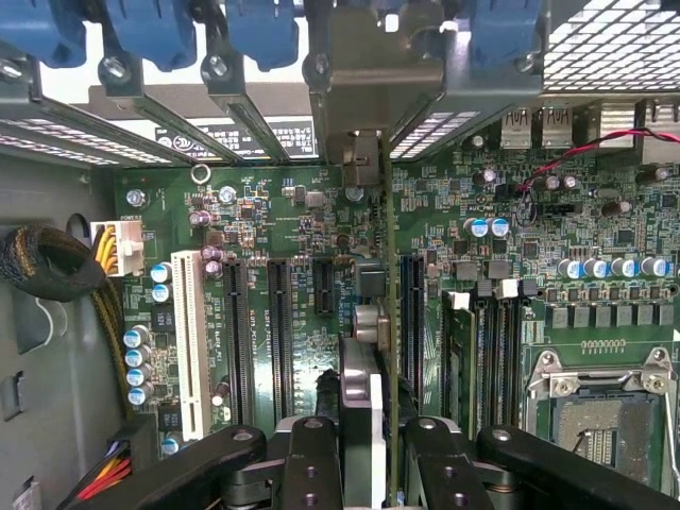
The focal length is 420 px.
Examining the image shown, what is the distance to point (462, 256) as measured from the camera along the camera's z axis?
0.197 meters

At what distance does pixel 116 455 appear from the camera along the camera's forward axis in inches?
6.85

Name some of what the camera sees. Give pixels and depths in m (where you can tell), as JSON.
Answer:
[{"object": "motherboard", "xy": [287, 213], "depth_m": 0.193}, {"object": "gpu", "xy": [389, 319]}]

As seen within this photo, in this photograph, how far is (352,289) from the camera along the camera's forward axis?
0.197 meters

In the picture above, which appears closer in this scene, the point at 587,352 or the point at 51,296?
the point at 51,296

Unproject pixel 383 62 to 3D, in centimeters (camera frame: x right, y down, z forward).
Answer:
(0.9, -4.0, 8.3)

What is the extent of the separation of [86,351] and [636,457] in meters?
0.266

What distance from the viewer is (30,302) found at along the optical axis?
0.475ft

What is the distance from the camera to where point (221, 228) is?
0.631 ft

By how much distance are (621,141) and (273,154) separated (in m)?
0.140

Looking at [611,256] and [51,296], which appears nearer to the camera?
[51,296]

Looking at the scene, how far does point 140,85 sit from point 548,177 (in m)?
0.166

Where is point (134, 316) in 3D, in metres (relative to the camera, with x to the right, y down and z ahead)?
(-0.096, 0.026, 0.194)

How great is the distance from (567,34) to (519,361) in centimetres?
14.7

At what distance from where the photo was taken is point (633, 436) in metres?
0.206

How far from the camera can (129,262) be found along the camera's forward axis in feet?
0.584

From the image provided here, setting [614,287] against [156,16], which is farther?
[614,287]

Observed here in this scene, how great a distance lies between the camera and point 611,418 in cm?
20.5
